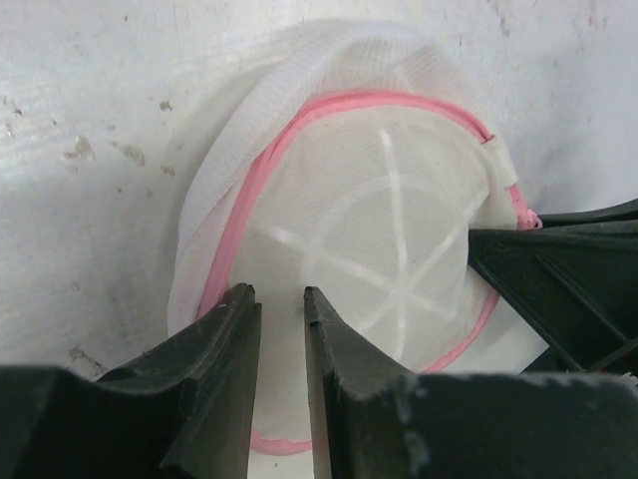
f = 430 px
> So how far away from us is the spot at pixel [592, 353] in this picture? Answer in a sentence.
Its depth is about 0.199 m.
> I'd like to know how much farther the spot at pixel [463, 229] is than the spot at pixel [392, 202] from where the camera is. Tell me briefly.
Just about 0.029 m.
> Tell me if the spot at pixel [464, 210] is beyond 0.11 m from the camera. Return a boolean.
true
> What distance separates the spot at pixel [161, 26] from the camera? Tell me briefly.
Roughly 0.147 m.
